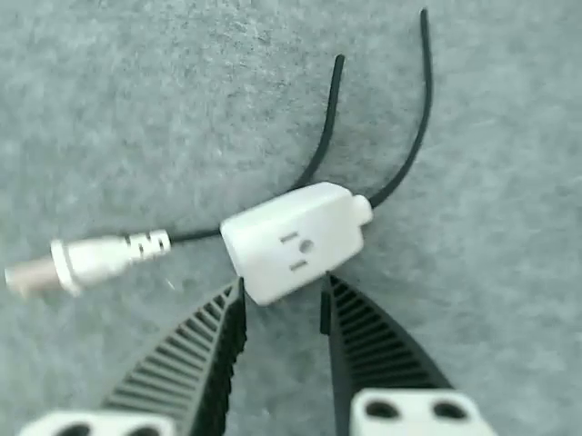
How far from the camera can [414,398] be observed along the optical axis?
0.246 ft

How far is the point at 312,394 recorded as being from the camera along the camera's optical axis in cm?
15.8

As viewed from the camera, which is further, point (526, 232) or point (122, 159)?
point (526, 232)

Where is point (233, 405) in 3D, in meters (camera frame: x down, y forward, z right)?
(0.069, 0.153, -0.021)

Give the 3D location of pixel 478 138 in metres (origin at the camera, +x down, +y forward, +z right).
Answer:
(-0.039, 0.203, 0.093)

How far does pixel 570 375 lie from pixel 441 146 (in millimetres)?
115

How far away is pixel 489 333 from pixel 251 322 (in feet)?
0.34

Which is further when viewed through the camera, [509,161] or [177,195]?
[509,161]

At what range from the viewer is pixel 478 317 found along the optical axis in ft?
0.58

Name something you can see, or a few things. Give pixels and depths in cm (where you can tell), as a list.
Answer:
- three-hole socket (291, 237): 14.7 cm
- black cable (418, 139)
- loose plug (85, 262): 13.9 cm

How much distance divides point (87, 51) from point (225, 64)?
5.9 cm

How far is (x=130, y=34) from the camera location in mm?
185

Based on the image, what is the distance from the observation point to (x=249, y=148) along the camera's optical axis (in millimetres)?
181

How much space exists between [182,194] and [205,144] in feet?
0.08

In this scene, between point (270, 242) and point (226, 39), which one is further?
point (226, 39)

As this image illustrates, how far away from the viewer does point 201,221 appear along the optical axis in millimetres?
169

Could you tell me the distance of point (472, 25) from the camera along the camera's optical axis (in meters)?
0.22

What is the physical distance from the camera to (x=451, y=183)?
193 mm
